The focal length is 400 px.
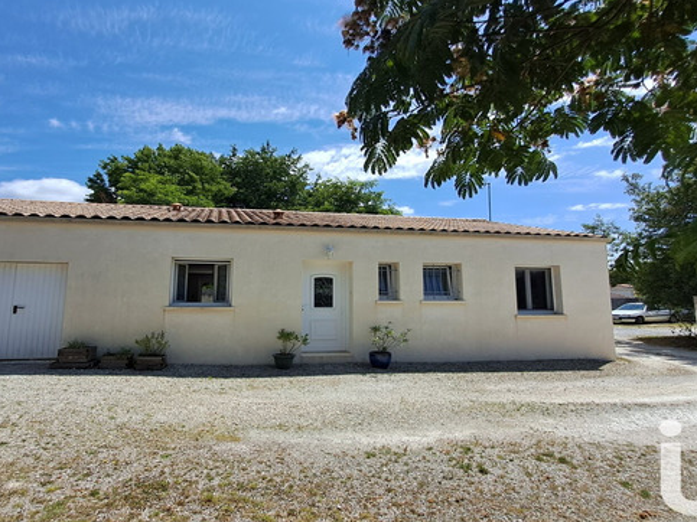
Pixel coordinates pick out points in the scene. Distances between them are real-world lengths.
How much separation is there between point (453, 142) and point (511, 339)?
26.6 ft

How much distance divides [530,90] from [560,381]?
678cm

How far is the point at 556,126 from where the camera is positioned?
3.99 metres

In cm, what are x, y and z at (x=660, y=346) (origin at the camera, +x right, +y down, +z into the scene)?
(1097, 308, 1562)

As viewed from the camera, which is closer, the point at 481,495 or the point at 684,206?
the point at 684,206

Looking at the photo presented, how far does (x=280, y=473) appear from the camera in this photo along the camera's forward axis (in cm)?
339

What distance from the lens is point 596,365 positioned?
33.6 ft

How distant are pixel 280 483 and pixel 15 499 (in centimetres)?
193

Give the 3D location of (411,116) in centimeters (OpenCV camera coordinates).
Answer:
(48, -114, 325)

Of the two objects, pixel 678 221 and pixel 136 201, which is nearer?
pixel 678 221

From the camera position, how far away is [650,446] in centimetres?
458

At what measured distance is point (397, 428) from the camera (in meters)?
4.84

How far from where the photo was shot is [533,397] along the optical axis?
22.3ft

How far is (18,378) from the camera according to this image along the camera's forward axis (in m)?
6.27

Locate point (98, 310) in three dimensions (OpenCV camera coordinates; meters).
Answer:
(-5.31, 1.06, 8.01)

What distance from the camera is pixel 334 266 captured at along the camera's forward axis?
9.91 meters

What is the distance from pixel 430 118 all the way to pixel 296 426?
3.68m

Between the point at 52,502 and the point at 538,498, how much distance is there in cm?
359

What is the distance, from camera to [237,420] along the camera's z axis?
4.88 metres

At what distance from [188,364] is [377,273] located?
4.81 metres

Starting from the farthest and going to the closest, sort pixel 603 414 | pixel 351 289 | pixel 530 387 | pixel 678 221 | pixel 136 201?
pixel 136 201 → pixel 351 289 → pixel 530 387 → pixel 603 414 → pixel 678 221

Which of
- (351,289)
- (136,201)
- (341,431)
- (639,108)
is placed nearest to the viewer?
(639,108)

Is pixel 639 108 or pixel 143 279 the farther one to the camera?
pixel 143 279
